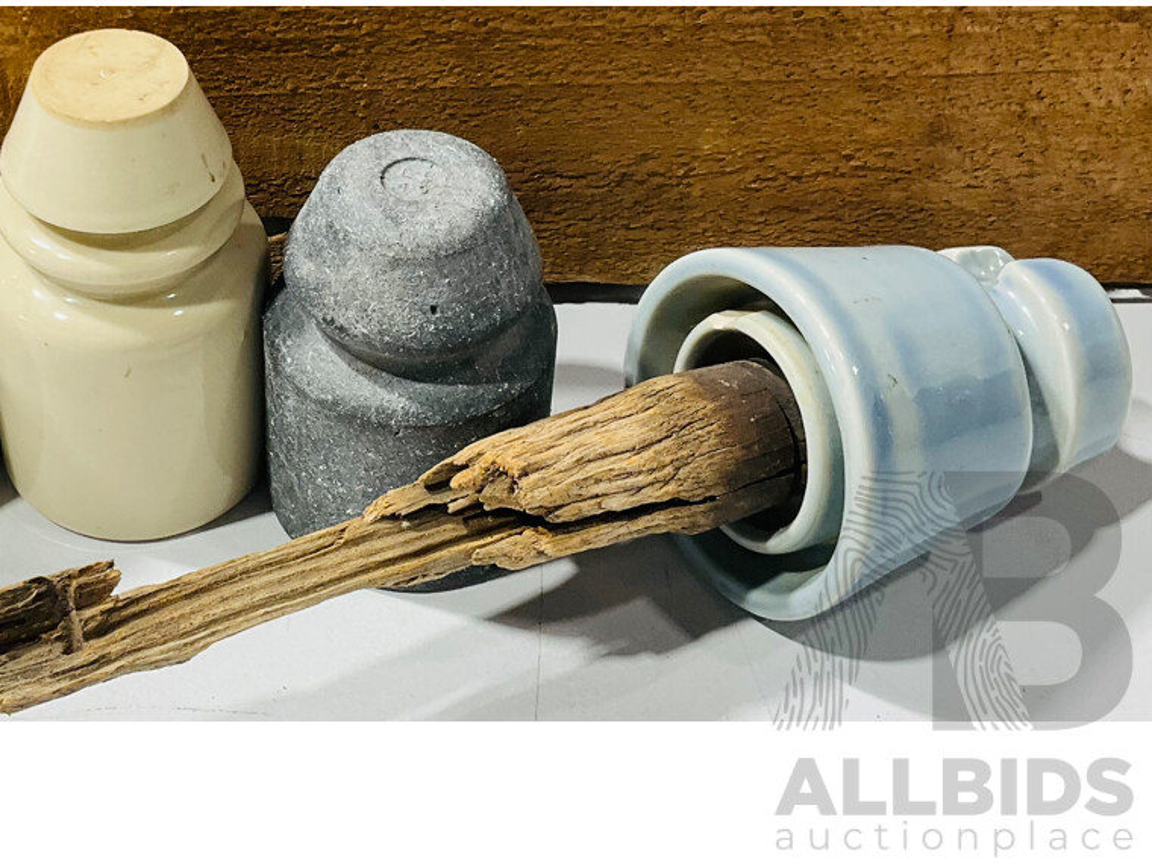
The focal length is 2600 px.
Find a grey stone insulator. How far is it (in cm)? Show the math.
Position in the image: (399, 326)
Edges: (334, 522), (461, 140)
Size in pixels = √((461 - 334)² + (522 - 140)²) = 403 px
Real size ≈ 9.1 cm
Distance = focal length · real size / size in pixels = 2600 · 9.1 / 403 = 58.7 cm
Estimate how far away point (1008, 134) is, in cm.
67.7
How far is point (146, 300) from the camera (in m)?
0.589
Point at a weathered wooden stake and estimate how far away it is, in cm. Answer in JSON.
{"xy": [425, 529], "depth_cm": 57.6}
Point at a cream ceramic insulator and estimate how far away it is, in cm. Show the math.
Position in the image: (123, 294)
Edges: (109, 31), (137, 537)
Size in pixels = √((137 - 109)² + (537 - 31)²) = 507 px
Real size ≈ 11.6 cm
Distance = focal length · real size / size in pixels = 2600 · 11.6 / 507 = 59.5 cm
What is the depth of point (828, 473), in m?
0.569
